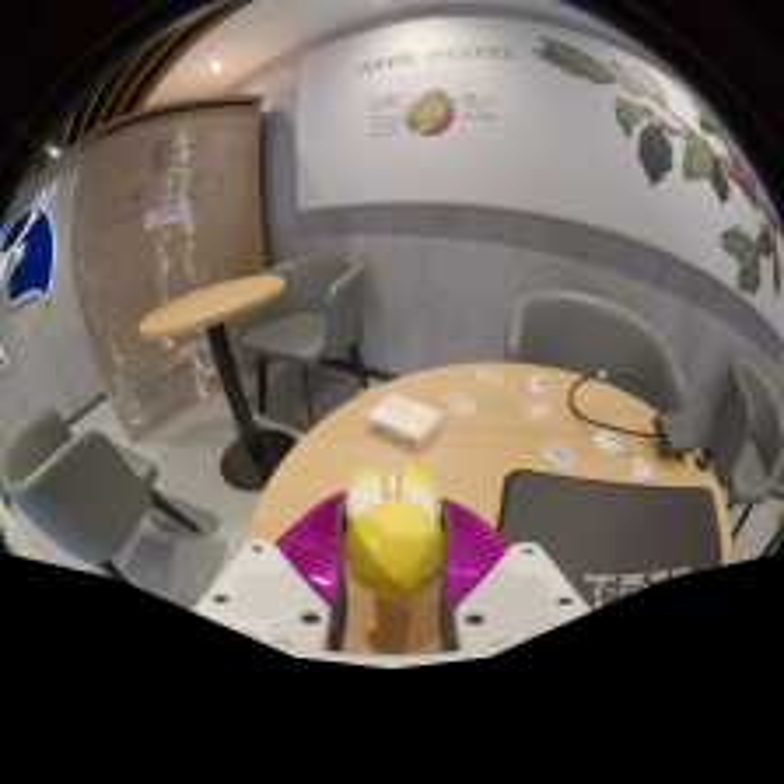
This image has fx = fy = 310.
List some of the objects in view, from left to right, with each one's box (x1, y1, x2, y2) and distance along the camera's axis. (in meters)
- round wooden table: [140, 276, 290, 490]; 1.269 m
- small sticker: [144, 200, 192, 231]; 1.122 m
- gray chair: [242, 256, 368, 424]; 1.629 m
- round wooden table: [248, 364, 732, 654]; 0.288 m
- white card box: [368, 396, 441, 448]; 0.322 m
- small sticker: [444, 392, 476, 413]; 0.370 m
- gray chair: [504, 290, 682, 413]; 0.931 m
- small sticker: [522, 402, 553, 420]; 0.354 m
- small sticker: [528, 374, 550, 392]; 0.407 m
- small sticker: [546, 441, 574, 466]; 0.291 m
- small sticker: [592, 430, 623, 455]; 0.298 m
- small sticker: [634, 458, 654, 480]; 0.251 m

